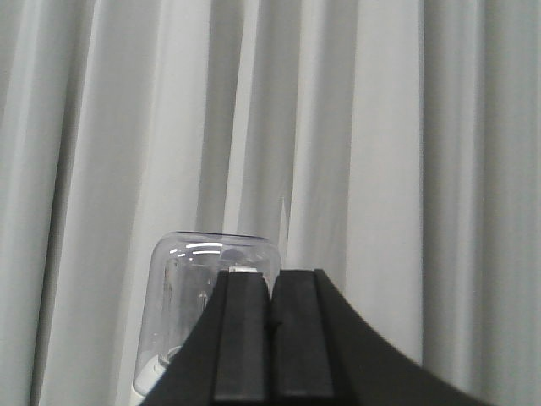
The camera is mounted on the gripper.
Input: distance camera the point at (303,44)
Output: Its depth is about 78.0 centimeters.
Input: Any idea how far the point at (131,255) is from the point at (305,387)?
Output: They're about 71.5 centimeters apart.
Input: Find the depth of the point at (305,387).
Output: Somewhere near 7.2 centimeters.
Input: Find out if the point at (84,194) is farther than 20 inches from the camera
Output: Yes.
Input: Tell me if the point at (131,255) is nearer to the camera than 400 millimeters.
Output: No.
